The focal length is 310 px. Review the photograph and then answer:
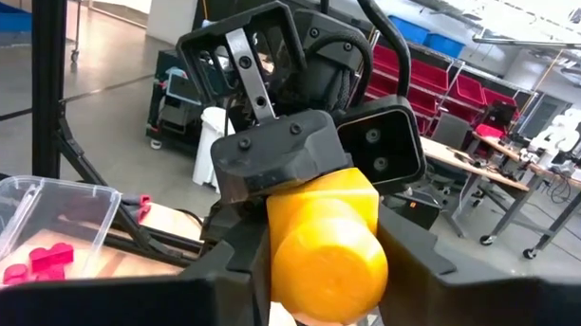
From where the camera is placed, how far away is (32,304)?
1.33 inches

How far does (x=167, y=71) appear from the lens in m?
2.564

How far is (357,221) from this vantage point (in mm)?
85

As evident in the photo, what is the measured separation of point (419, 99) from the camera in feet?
14.705

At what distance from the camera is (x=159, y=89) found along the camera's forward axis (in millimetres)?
2674

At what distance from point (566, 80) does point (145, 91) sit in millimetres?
6090

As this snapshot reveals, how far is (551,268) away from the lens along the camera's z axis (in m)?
3.285

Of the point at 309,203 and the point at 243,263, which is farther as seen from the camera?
the point at 309,203

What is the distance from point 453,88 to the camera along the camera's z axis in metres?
4.518

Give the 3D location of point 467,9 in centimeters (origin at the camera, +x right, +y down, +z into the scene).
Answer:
(261.4, -227.8, 447.6)

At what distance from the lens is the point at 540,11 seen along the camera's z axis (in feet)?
14.110

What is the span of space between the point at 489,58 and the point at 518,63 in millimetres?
438

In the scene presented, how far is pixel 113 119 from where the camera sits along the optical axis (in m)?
3.077

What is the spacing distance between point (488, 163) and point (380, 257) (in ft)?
13.448

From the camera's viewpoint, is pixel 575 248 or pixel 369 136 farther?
pixel 575 248

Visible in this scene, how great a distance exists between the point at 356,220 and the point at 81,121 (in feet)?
11.145

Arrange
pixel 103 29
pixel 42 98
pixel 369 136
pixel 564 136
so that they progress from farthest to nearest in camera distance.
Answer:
pixel 103 29 > pixel 564 136 > pixel 42 98 > pixel 369 136

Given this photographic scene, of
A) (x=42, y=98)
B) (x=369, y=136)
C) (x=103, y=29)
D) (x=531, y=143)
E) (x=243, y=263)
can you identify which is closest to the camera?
(x=243, y=263)

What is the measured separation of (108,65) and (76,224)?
15.092 ft

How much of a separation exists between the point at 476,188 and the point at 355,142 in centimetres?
400.4

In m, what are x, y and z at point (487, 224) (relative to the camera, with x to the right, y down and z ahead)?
(2.461, 0.767, 3.796)

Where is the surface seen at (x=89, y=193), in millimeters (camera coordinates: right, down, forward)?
(-390, 60, 590)

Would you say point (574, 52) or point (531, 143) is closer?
point (531, 143)
